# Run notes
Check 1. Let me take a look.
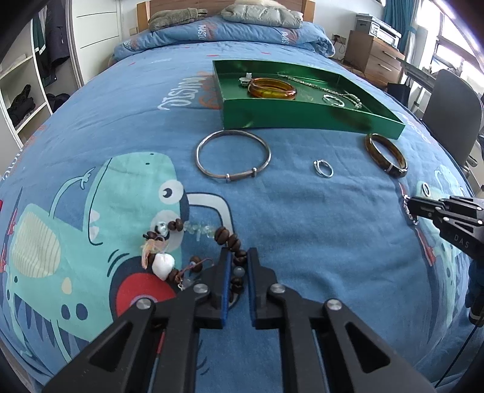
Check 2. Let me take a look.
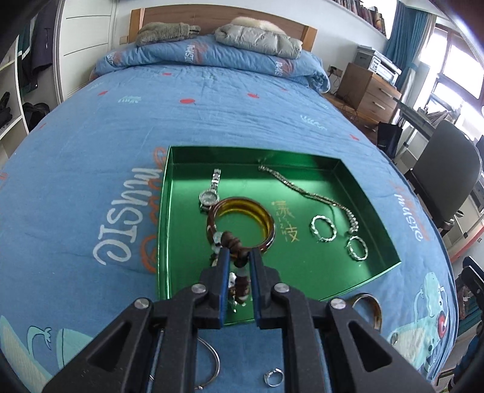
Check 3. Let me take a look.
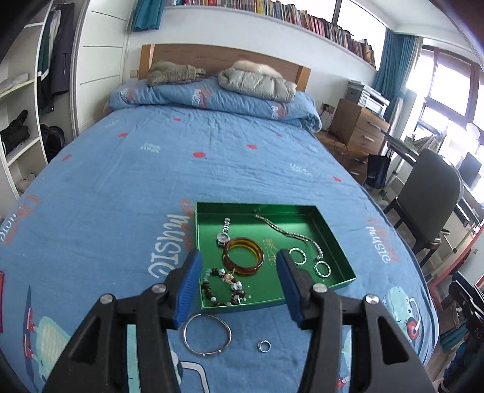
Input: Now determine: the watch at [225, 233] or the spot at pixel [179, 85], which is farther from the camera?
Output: the spot at pixel [179, 85]
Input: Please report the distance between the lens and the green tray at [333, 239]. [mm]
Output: 381 millimetres
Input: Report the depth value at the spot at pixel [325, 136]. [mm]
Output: 1525 millimetres
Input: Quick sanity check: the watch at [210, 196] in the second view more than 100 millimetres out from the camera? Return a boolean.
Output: true
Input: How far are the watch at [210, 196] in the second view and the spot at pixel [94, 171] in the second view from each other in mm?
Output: 197 millimetres
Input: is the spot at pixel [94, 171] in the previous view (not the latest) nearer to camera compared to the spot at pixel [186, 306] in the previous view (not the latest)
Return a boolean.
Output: false
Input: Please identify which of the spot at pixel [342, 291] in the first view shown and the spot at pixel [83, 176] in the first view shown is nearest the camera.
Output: the spot at pixel [342, 291] in the first view shown
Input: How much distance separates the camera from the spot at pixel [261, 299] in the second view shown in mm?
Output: 73 millimetres
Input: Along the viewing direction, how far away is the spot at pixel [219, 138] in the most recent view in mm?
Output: 755 millimetres
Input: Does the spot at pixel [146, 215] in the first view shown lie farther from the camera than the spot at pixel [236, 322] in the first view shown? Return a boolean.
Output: true
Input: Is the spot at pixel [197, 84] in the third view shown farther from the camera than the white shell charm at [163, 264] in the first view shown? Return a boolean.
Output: true
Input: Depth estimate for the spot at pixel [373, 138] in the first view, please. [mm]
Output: 200 millimetres
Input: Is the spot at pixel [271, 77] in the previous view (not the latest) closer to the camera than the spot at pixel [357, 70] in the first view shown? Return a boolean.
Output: true
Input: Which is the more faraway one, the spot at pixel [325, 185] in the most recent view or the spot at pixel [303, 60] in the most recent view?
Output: the spot at pixel [303, 60] in the most recent view
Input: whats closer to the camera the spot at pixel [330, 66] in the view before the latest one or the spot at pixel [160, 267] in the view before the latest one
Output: the spot at pixel [160, 267] in the view before the latest one
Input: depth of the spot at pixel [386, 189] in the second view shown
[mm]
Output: 363 millimetres
